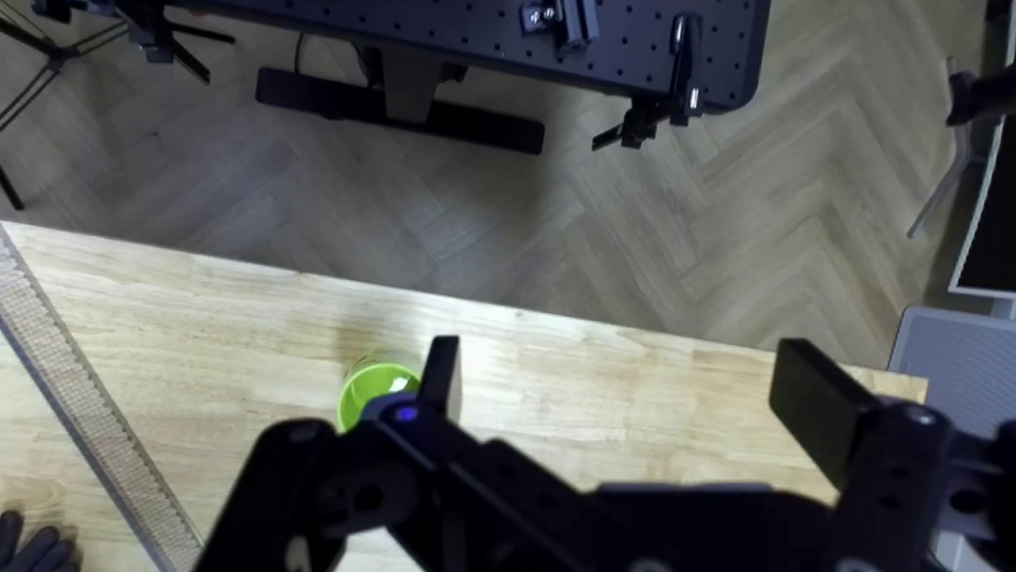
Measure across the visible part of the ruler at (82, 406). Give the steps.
Real size ≈ 4.9 cm
Endpoints: (61, 421), (106, 392)
Size in the image = √((106 − 61)² + (421 − 392)²) = 54 px
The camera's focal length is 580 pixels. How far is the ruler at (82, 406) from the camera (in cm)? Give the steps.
Distance from the camera = focal length × real size ÷ size in the image = 580 × 4.9 ÷ 54 = 52.6 cm
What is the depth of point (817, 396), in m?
0.137
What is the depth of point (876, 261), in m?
1.587
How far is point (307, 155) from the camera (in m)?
1.237
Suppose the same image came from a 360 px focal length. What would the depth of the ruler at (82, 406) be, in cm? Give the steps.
Distance from the camera = focal length × real size ÷ size in the image = 360 × 4.9 ÷ 54 = 32.7 cm
